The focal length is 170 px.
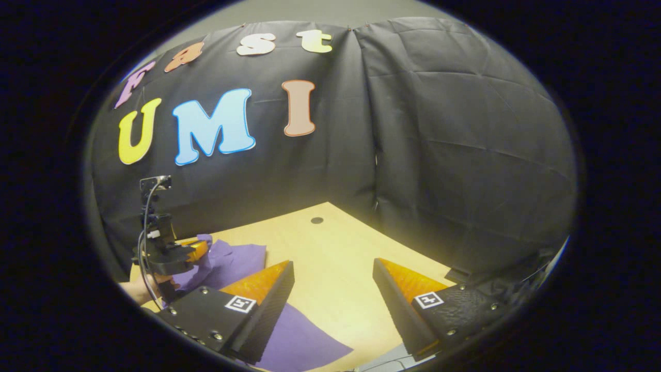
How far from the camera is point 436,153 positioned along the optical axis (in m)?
0.531

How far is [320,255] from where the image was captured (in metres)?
0.462

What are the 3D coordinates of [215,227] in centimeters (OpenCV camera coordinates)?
(-50.2, 18.3, 56.9)

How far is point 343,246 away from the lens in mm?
498

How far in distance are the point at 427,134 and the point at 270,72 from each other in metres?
0.718

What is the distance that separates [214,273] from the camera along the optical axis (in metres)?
0.324

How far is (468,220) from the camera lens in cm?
46.2

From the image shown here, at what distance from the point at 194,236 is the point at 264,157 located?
0.515 metres

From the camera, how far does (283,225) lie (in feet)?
2.103

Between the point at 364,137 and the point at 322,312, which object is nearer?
the point at 322,312

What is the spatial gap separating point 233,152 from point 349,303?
26.10 inches

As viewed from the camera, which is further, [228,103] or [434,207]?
[434,207]

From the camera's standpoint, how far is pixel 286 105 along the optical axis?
1.935ft

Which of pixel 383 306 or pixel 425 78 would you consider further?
pixel 425 78

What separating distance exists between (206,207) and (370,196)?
796 millimetres

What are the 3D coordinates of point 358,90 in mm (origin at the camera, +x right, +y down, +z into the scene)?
(131, -544, 651)

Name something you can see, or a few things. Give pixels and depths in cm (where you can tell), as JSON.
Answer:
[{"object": "garment", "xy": [304, 336]}, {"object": "black cloth wall", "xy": [454, 155], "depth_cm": 46.9}]

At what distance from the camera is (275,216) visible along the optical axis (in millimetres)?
731
